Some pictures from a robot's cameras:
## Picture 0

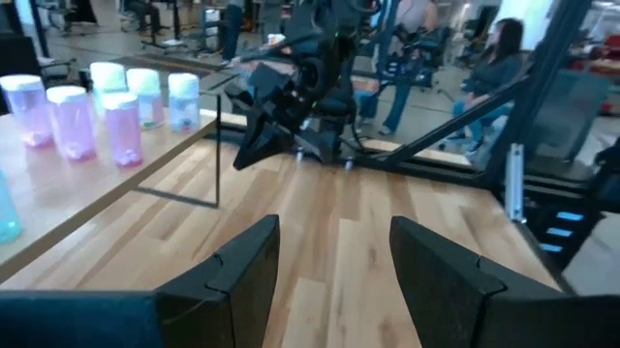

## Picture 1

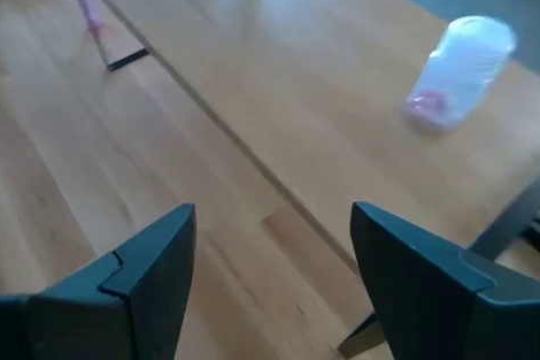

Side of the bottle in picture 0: left.
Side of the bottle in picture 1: right.
